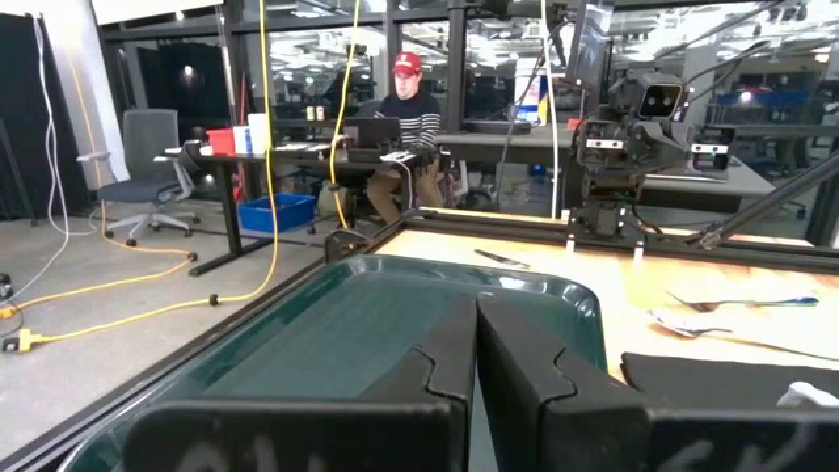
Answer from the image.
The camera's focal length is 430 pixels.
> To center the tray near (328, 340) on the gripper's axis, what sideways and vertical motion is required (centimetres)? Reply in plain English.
The alignment correction needed for the tray near (328, 340) in the tool frame is 11.0cm to the left and 19.3cm down.
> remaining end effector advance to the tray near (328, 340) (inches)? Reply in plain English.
Along the tool axis, the tray near (328, 340) sits beyond the tool tip by 11.2in.
